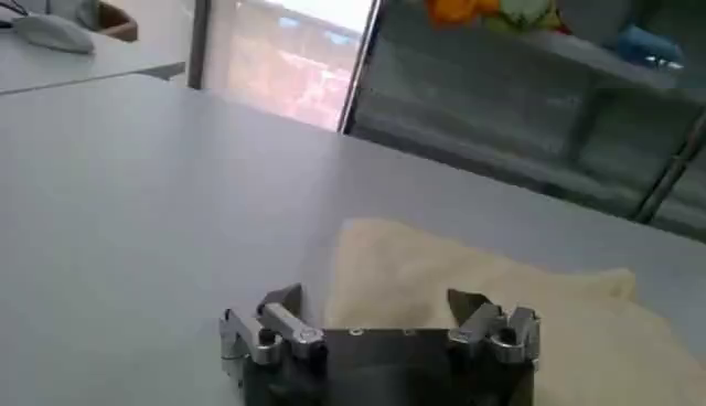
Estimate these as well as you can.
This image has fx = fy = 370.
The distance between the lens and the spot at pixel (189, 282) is 20.8 centimetres.
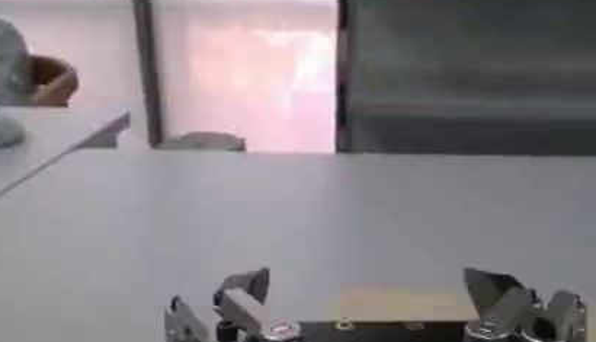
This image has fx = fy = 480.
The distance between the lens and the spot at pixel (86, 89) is 181.1 centimetres.
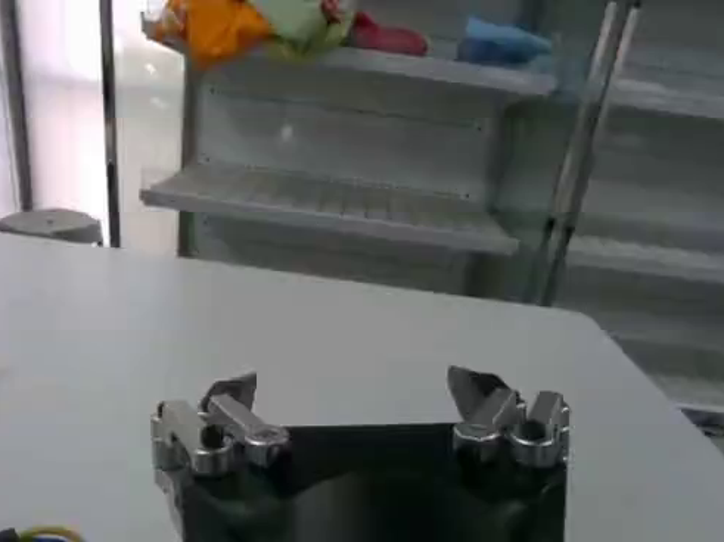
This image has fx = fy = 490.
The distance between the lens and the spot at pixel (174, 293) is 52.0 centimetres.
